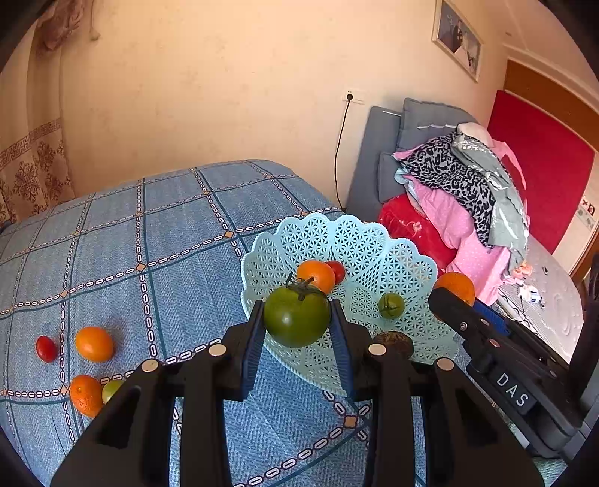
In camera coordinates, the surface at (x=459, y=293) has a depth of 131 mm.
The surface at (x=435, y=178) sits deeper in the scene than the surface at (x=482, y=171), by 222 mm.
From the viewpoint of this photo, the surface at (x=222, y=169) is 457 mm away.
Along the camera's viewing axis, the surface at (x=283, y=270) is 242 mm out.
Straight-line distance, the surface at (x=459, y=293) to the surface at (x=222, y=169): 469 mm.
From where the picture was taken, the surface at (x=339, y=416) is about 153 mm away.
